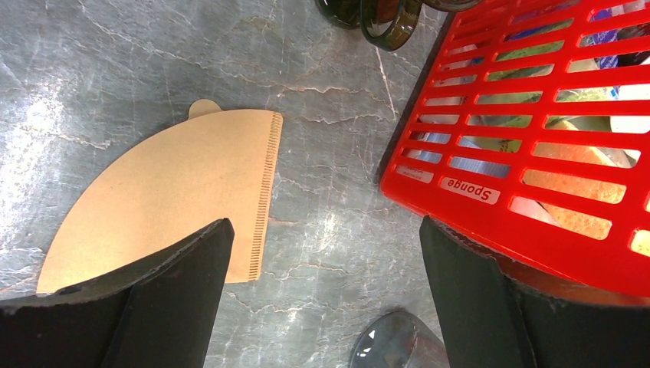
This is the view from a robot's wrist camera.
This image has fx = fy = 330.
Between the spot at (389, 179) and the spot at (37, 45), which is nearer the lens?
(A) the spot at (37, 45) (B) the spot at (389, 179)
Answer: A
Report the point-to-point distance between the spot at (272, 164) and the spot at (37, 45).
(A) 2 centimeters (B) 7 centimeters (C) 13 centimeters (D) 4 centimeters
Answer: C
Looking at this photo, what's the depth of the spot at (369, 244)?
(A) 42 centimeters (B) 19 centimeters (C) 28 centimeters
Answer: C
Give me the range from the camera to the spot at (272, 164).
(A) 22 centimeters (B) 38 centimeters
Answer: A
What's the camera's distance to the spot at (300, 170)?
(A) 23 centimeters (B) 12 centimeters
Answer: A
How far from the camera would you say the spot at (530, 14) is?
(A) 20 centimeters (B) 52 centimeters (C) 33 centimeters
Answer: A
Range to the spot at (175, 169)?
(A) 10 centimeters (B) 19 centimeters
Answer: B
